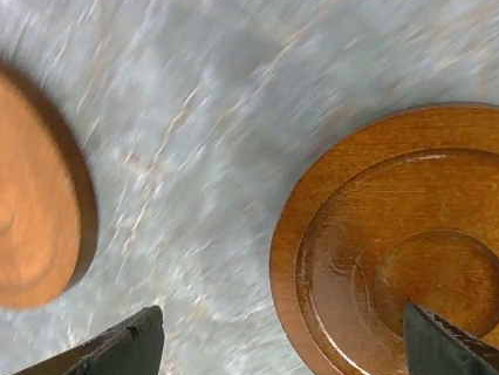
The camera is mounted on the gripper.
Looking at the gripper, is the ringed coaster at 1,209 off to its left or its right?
Left.
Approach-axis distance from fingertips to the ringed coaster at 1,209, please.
Roughly 0.059 meters.
